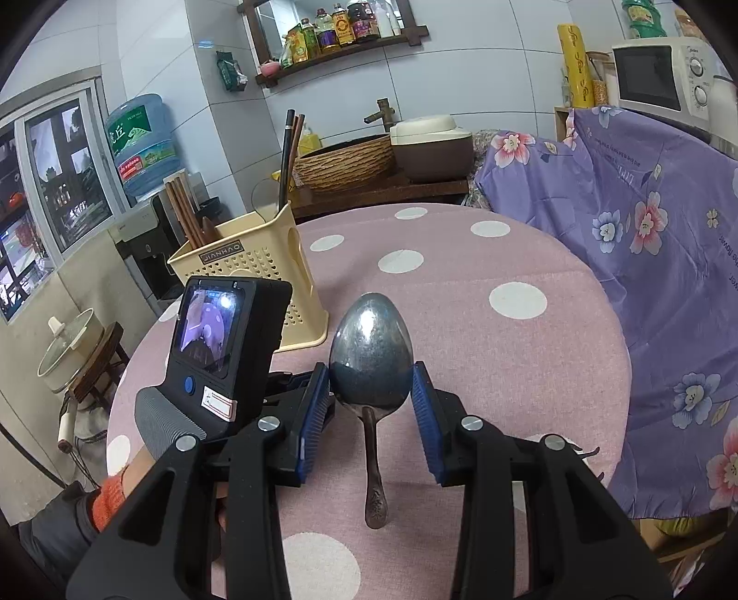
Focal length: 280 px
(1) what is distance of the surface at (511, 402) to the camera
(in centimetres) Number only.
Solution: 20.6
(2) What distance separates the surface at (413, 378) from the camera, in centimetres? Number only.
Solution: 12.0
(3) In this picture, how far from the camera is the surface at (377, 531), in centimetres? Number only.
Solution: 14.8
